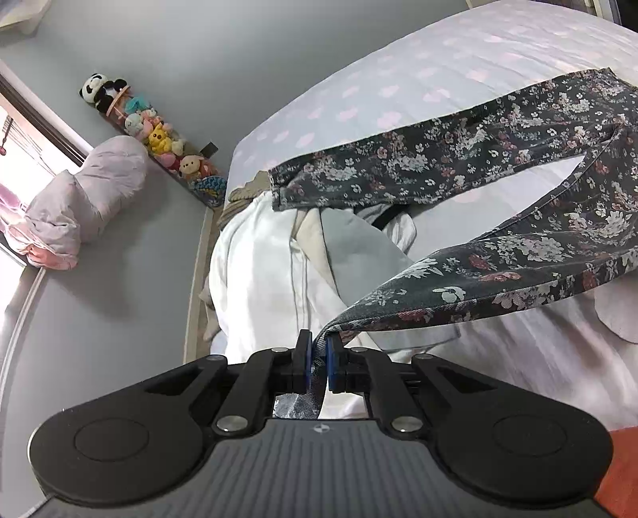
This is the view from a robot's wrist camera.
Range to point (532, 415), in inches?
Estimated at 2.0 in.
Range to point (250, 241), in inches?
Estimated at 16.2 in.
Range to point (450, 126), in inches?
Estimated at 19.6 in.
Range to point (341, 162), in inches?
Estimated at 20.4 in.
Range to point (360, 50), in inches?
Estimated at 65.8 in.
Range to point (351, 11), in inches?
Estimated at 57.3 in.
